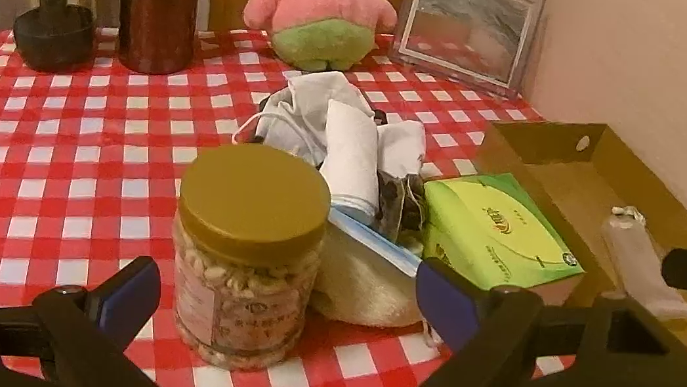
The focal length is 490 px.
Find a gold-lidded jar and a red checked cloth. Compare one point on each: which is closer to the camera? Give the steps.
Gold-lidded jar: at (252, 205), depth ≈ 28.6 cm
Red checked cloth: at (44, 181), depth ≈ 45.8 cm
Depths: 28.6 < 45.8
Closer to the camera: gold-lidded jar
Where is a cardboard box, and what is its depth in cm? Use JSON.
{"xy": [577, 172], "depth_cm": 58.0}
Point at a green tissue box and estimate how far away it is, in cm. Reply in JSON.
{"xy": [485, 228], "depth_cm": 35.8}
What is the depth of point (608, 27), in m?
0.565
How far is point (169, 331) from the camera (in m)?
0.349
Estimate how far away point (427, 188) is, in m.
0.408
